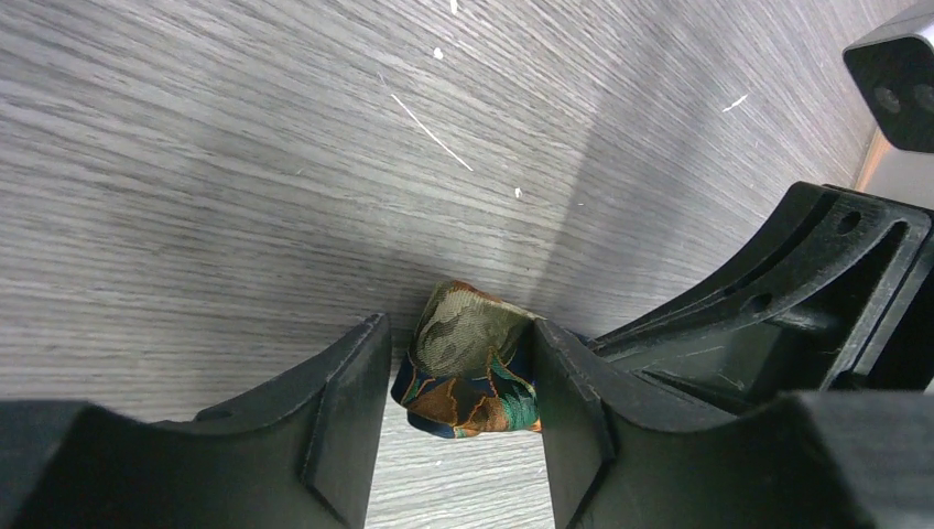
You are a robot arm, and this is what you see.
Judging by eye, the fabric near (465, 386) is 13.1 cm from the camera.
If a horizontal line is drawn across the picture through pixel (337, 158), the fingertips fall below it.
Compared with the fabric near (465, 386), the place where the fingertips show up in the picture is higher.
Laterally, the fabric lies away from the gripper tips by 0.2 cm to the right.
